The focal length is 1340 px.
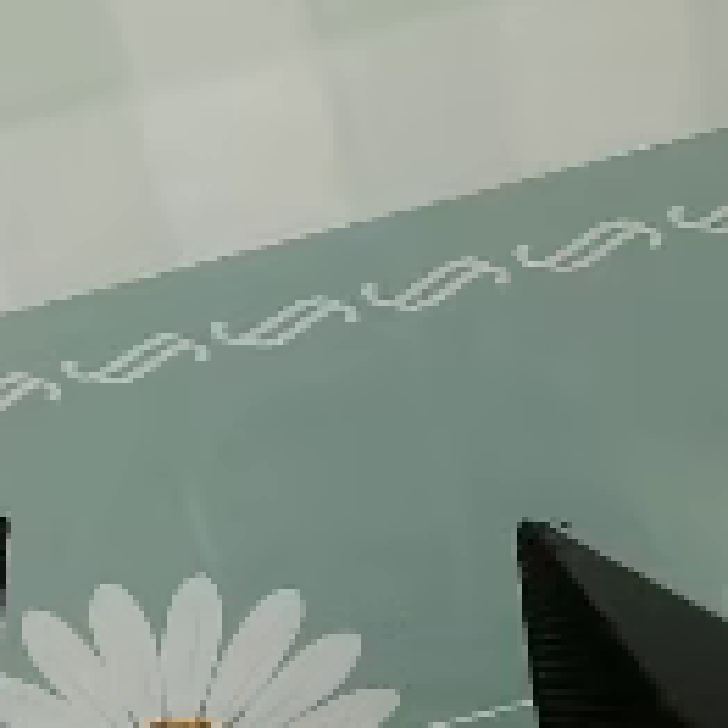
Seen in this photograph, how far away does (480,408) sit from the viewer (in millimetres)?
305

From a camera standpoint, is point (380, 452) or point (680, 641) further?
point (380, 452)

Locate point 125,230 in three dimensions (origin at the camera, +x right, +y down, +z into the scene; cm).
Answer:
(-5.1, -2.9, 28.3)

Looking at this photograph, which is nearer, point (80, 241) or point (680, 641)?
point (680, 641)

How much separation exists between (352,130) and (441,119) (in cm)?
1.9

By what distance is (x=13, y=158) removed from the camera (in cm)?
27.5

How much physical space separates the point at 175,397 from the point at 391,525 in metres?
0.059

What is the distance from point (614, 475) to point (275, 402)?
0.266 ft

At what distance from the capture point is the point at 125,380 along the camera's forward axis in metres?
0.294

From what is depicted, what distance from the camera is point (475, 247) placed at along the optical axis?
29.3 centimetres

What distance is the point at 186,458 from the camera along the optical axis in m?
0.302

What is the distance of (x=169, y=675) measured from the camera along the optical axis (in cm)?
32.1

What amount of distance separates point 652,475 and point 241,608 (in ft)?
0.333

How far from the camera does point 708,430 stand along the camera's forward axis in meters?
0.314

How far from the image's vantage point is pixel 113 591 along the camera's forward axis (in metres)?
0.311

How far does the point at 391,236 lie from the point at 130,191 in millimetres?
57

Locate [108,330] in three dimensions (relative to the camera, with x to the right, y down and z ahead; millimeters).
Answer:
(-56, -7, 290)

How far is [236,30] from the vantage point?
10.68 inches

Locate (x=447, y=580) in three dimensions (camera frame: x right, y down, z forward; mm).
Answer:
(20, 52, 320)

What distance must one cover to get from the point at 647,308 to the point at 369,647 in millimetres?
104

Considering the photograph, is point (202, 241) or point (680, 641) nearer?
point (680, 641)
